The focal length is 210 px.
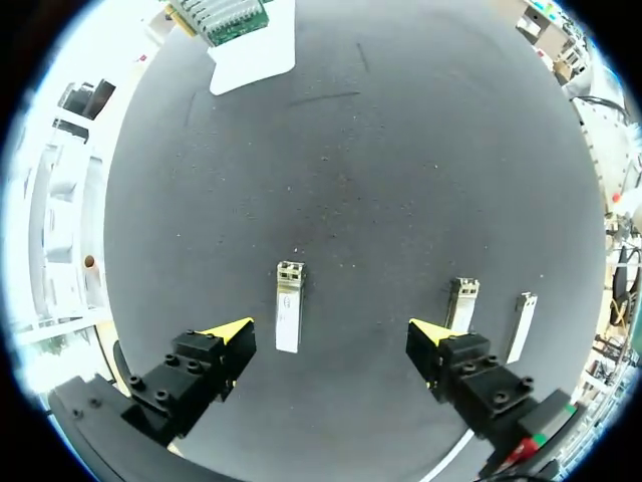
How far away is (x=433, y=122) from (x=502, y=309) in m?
0.14

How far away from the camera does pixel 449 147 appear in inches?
4.52

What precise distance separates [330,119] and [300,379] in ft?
0.58

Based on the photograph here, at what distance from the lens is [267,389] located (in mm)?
128

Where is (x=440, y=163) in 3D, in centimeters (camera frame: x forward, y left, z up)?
(11.6, -7.1, 5.3)

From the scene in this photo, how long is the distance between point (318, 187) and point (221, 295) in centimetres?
9.9

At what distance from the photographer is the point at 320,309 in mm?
124

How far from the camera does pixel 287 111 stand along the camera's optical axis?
127 mm

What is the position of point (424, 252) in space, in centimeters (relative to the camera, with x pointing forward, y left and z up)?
(11.7, -5.6, -0.4)

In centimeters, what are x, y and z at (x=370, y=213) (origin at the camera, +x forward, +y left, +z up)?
(12.1, -2.4, 1.9)

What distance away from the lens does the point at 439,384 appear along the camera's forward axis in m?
0.06

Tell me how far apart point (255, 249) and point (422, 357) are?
0.370ft

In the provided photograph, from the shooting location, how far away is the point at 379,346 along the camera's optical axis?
0.391 feet

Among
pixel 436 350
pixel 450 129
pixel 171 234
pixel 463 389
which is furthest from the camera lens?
pixel 171 234

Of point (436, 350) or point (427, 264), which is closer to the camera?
point (436, 350)

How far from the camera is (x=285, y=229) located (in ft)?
0.41

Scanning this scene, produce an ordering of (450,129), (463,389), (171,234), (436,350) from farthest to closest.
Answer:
(171,234) > (450,129) > (436,350) > (463,389)

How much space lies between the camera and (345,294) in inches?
4.81

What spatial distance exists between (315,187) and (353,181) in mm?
23

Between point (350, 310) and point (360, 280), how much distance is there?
0.76 inches

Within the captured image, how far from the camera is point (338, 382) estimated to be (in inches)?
4.79

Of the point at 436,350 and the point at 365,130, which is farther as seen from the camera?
the point at 365,130
